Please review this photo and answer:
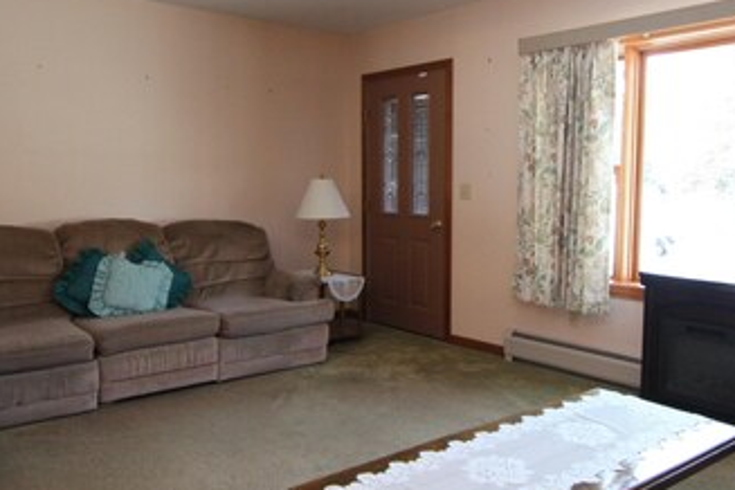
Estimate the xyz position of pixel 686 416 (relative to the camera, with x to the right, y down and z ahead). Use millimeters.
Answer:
(1110, 597, 2230)

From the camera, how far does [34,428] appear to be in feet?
11.1

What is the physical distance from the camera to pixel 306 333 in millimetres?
4386

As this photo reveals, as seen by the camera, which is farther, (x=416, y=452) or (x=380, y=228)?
(x=380, y=228)

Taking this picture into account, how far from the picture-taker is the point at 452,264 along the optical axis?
16.3ft

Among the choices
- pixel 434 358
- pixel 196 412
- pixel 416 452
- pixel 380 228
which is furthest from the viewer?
pixel 380 228

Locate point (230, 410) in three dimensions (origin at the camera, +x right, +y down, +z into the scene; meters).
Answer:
(-0.74, 0.91, 3.63)

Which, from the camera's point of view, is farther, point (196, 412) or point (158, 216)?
point (158, 216)

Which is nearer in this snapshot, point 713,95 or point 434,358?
point 713,95

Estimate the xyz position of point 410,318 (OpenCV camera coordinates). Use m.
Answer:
(0.36, 0.60, 5.38)

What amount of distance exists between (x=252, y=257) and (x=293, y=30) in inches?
78.6

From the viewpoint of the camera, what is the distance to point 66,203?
4.54 metres

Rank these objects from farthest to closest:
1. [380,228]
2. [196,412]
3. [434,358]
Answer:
[380,228] > [434,358] > [196,412]

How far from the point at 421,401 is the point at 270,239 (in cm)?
236

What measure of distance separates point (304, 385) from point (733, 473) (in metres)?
2.33

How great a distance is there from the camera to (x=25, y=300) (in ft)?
13.3

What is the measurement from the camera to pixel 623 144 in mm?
4005

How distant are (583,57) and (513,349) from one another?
6.44 feet

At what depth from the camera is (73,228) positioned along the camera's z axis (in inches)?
171

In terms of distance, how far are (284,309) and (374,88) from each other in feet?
7.40

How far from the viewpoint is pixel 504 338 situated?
15.1 feet

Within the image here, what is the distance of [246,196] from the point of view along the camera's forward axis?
5.39m

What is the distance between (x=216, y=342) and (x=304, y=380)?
1.93ft
